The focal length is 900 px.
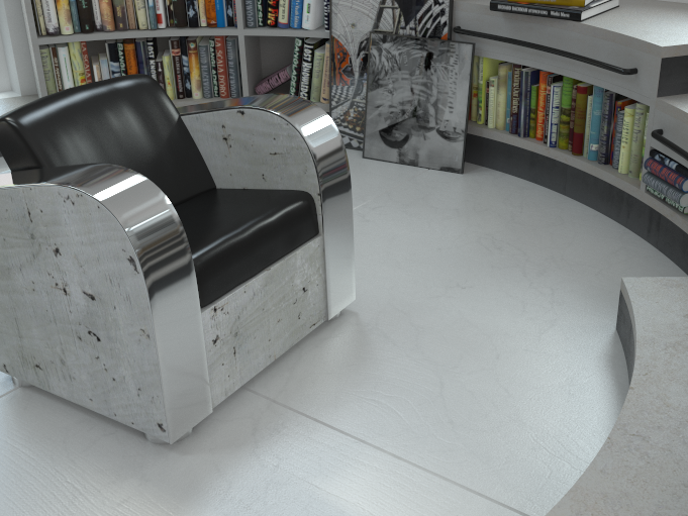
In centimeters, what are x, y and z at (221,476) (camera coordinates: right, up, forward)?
(-28, -51, 212)

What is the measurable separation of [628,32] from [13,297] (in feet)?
7.14

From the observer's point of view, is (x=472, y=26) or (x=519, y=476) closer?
(x=519, y=476)

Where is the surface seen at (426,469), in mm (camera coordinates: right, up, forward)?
(196, -497, 2109)

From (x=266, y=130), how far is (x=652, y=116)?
4.49 feet

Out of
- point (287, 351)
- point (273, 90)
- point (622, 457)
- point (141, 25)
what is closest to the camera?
point (622, 457)

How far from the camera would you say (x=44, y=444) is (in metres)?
2.26

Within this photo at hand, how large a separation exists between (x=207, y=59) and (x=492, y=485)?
2.80 m

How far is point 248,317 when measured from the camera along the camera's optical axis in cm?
234

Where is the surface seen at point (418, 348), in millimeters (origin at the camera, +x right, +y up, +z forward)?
(216, -262, 2578)

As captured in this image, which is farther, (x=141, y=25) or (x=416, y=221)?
(x=141, y=25)

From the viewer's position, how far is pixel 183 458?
2.18 metres

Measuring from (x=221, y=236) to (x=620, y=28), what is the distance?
175 cm

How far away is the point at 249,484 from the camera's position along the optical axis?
2091mm

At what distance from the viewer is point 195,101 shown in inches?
169

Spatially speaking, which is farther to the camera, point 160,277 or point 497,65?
point 497,65

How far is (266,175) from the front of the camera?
258 centimetres

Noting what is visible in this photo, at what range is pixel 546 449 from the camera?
84.7 inches

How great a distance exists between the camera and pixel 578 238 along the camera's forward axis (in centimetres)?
320

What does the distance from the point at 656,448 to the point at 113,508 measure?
3.92 feet

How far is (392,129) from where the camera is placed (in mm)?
3909

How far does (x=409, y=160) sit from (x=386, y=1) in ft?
2.24

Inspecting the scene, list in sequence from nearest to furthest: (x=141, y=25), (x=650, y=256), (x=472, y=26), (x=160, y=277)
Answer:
(x=160, y=277) < (x=650, y=256) < (x=472, y=26) < (x=141, y=25)
